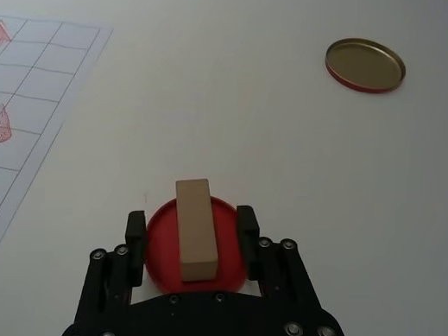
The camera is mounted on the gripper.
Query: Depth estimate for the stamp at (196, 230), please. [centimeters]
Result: Roughly 17.3 cm from the viewpoint.
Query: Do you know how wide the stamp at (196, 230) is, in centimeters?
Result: I'd estimate 1.9 cm.
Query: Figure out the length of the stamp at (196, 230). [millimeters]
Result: I'd say 50 mm.
